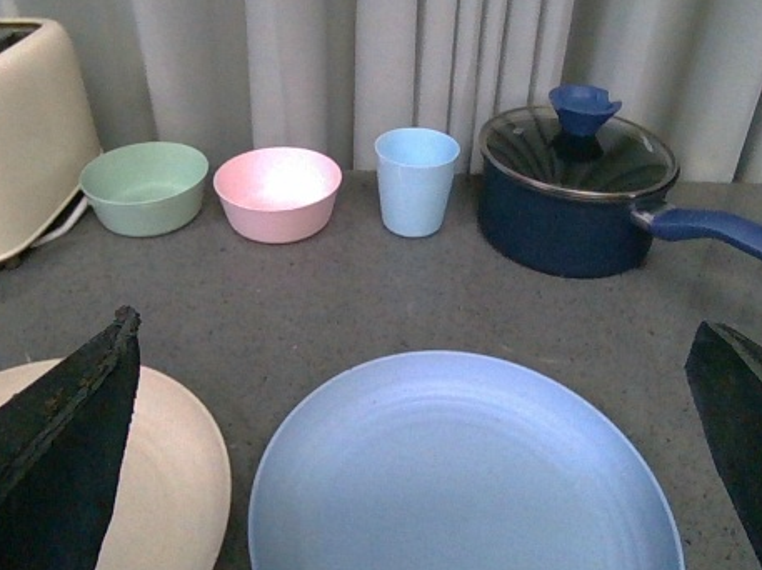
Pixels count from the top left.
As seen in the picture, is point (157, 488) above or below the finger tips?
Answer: below
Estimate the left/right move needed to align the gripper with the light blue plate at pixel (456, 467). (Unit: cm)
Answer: right 5.3
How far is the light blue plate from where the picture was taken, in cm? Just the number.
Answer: 39.9
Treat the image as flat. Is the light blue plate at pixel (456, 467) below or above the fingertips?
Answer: below
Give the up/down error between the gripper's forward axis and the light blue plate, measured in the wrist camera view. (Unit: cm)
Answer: down 27.5
